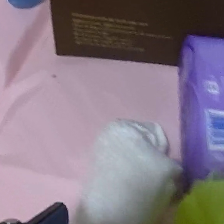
1. Estimate how far from the lens the brown open cardboard box @ (181, 31) is. (Unit: cm) Answer in JSON.
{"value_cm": 27.1}
2. Is it the spot at pixel (125, 110) or the fluffy white soft toy @ (121, 185) that's farther from the camera? Answer in JSON.
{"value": "spot at pixel (125, 110)"}
3. Relative to the camera, is the spot at pixel (197, 107) nearer than the spot at pixel (24, 76)? Answer in JSON.
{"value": true}
